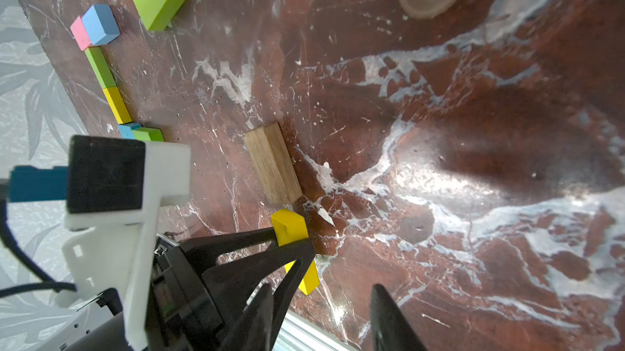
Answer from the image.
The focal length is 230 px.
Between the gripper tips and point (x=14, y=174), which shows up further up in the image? In the image, point (x=14, y=174) appears further up.
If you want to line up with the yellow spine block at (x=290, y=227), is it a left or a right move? That's left.
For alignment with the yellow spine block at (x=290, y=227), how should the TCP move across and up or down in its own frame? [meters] Move 0.025 m to the left and 0.037 m down.
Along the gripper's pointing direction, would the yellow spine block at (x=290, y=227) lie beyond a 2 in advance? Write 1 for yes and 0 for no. 1
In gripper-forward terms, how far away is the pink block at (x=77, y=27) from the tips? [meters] It's 0.284 m.
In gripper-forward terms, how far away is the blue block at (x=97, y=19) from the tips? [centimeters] 23.3 cm along the approach axis.
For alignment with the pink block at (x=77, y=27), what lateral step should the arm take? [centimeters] Best guess: 32.5 cm to the left.
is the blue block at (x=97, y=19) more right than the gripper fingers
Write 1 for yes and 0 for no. 0
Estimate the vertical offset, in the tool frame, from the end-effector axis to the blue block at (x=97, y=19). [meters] The up/down move of the end effector in its own frame that lines it up with the blue block at (x=97, y=19) is 0.103 m up.
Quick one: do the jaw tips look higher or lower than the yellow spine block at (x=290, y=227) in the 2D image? In the 2D image, the jaw tips appear lower than the yellow spine block at (x=290, y=227).
